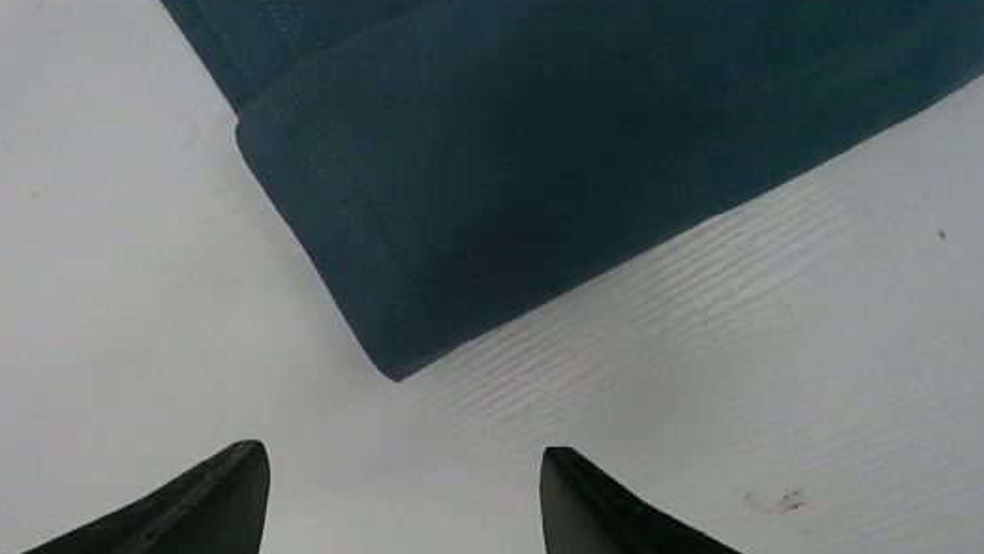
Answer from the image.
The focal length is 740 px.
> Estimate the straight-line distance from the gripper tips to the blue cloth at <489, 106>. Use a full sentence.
The blue cloth at <489, 106> sits 9 cm from the gripper's fingertips.
